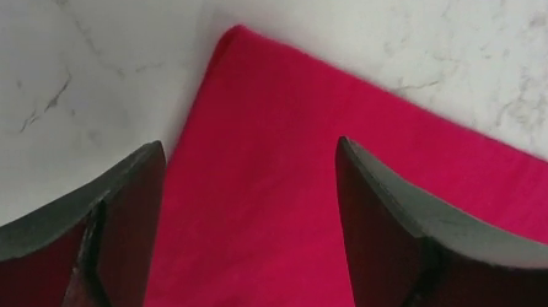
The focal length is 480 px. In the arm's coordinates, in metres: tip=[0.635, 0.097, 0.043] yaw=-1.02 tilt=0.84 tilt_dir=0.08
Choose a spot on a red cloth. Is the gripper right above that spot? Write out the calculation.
Red cloth: pixel (250, 305)
Going straight down, the gripper lands at: (219, 136)
Error right in the image ≈ 0.013 m
Error up in the image ≈ -0.070 m
Image right, in the arm's axes = (cos(yaw), sin(yaw)) = (cos(-1.02), sin(-1.02)) = (0.523, -0.852)
Image up, in the arm's axes = (-sin(yaw), cos(yaw)) = (0.852, 0.523)
Move = error right × image right + error up × image up = 0.013 × (0.523, -0.852) + (-0.070) × (0.852, 0.523) = (-0.053, -0.048) m
New position = tip + move = (0.635, 0.097) + (-0.053, -0.048) = (0.582, 0.049) m
Length of the move = √((-0.053)² + (-0.048)²) = 0.072 m
Lined up (within 0.02 m)? 0.072 ≥ 0.02, so no
